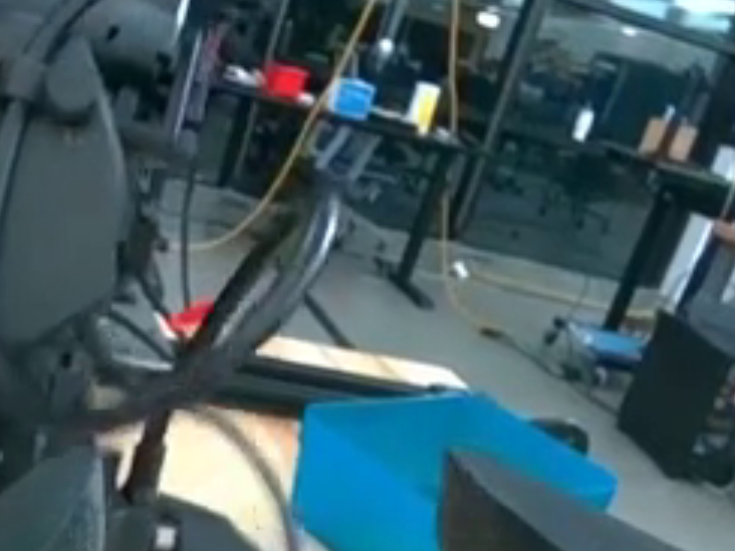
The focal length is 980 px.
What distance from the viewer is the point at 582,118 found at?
5.270m

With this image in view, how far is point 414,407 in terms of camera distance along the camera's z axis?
63.8cm

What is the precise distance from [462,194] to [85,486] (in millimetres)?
5047

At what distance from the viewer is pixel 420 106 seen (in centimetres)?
473.1

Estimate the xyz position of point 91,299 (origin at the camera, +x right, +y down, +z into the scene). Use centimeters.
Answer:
(-6.1, 0.5, 21.2)

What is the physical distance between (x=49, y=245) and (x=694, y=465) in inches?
145.41

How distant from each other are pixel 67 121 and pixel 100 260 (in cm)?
3.3

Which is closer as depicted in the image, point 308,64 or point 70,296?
point 70,296

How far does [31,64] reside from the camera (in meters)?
0.218

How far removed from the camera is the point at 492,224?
512.5 cm

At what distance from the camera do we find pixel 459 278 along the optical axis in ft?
16.774

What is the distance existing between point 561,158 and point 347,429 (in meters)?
4.658

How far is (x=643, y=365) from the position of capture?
385.4 centimetres

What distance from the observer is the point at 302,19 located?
457.9 centimetres

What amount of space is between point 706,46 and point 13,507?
5.608 metres

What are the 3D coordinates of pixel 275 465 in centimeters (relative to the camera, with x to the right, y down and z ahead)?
(-6.2, 12.5, 64.1)

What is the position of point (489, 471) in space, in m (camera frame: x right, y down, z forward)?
(0.012, 0.019, 0.100)

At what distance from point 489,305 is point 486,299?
0.071 metres

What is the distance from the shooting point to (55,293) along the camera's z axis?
0.213 metres
